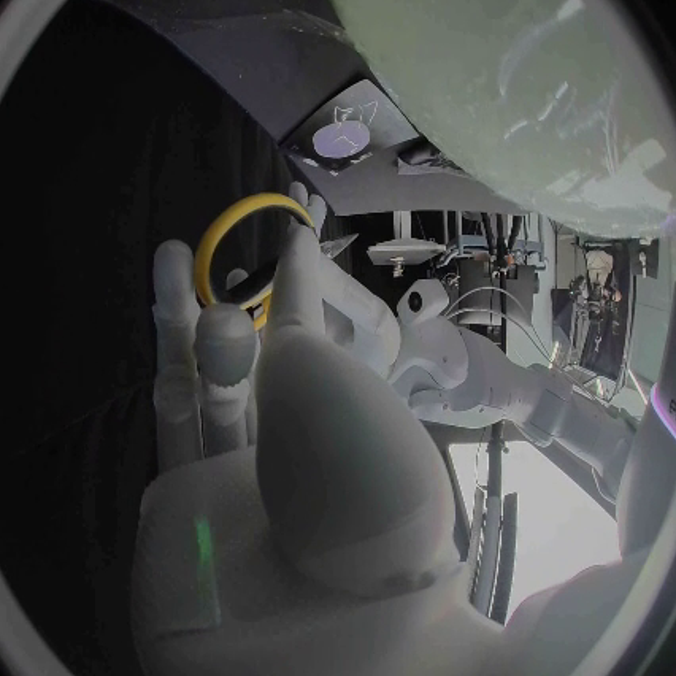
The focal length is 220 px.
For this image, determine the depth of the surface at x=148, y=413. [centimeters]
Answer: About 34.0 cm.
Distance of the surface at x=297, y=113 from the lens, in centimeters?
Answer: 20.1 cm.
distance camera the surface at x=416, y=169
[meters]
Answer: Somewhere near 0.318 m.
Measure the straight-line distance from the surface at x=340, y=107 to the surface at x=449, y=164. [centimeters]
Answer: Roughly 19.8 cm.
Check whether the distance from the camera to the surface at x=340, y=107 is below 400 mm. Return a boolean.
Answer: true
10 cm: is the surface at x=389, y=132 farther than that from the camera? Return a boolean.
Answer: true
